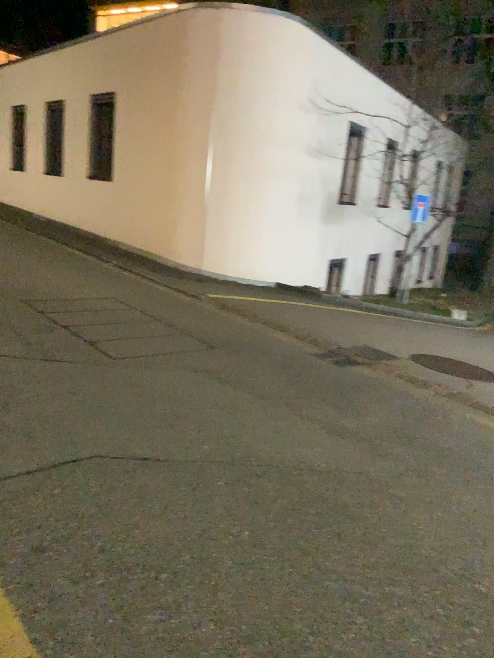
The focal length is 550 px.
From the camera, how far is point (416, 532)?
2877 millimetres

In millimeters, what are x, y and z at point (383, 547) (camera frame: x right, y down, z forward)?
(679, 1117, 2701)

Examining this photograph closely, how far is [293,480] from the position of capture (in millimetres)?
3227

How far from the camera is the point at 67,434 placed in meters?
3.36

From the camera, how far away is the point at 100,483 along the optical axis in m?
2.89

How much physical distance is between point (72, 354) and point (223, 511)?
248cm

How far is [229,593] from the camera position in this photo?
2.24 m

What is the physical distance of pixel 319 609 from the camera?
87.8 inches

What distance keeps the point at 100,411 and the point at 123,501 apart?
1103mm

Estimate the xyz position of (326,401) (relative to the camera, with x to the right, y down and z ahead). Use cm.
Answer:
(68, 67, 459)

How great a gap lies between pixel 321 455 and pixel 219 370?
1.59 metres

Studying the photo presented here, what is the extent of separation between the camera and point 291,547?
2.60 meters

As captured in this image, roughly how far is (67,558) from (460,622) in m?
1.67

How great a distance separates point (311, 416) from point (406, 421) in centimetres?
80

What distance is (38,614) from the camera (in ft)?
6.58

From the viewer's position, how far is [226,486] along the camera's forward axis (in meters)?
3.06

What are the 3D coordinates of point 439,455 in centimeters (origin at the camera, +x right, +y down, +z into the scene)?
(137, 94, 385)

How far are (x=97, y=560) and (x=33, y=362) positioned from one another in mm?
2477
